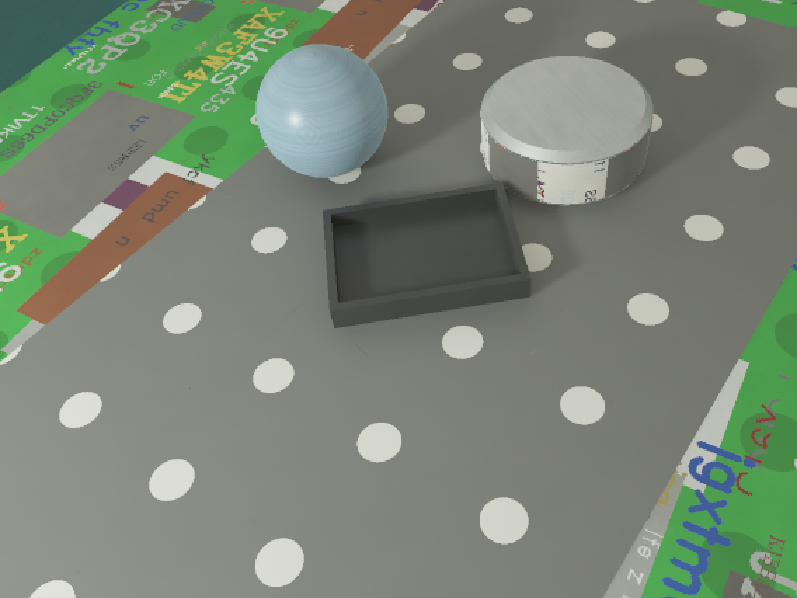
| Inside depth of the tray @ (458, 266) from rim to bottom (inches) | 0.3 |
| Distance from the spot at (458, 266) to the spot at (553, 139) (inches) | 3.0 |
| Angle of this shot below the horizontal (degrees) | 50 |
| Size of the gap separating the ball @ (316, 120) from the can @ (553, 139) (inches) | 1.9 |
